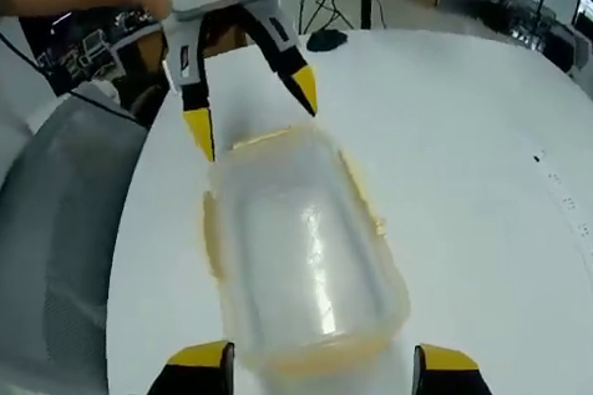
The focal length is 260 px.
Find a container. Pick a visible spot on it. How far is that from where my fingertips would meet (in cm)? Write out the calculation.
Where the fingertips would meet: pixel (341, 325), depth ≈ 12.8 cm
Container: pixel (299, 256), depth ≈ 23.9 cm
Ahead = object depth − fingertip depth = 23.9 − 12.8 = 11.1 cm
Right of the fingertips ≈ -3.0 cm
Down from the fingertips ≈ -2.1 cm
Straight-line distance = √(ahead² + right² + down²) = √(11.1² + (-3.0)² + (-2.1)²) = 11.7 cm
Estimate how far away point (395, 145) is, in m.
0.30
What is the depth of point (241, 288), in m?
0.23
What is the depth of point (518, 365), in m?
0.16
